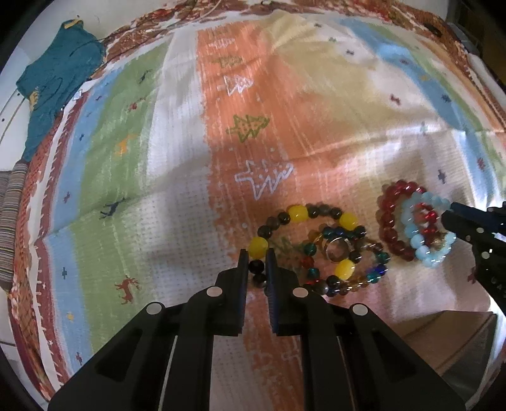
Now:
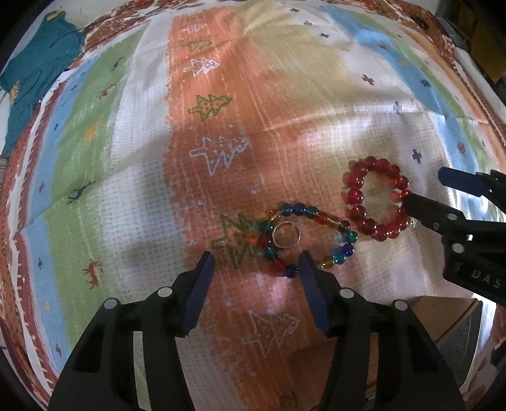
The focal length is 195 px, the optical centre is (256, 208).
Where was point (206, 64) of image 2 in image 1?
[240, 82]
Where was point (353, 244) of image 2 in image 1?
[386, 264]
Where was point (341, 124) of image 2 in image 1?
[375, 149]
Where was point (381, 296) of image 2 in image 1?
[408, 312]
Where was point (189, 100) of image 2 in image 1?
[226, 120]
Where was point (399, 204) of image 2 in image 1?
[425, 225]
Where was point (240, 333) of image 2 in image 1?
[281, 349]
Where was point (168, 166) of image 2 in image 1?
[213, 189]
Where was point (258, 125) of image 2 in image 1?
[299, 150]
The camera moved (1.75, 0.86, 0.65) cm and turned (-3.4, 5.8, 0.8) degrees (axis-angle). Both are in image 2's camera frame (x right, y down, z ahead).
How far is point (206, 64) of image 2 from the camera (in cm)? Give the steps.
Same point in image 1: (240, 82)
Lens distortion: too large to triangulate
Estimated depth ≈ 17.3 cm
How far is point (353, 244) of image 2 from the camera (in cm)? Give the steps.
Same point in image 1: (386, 264)
Lens distortion: too large to triangulate
Estimated depth ≈ 13.0 cm
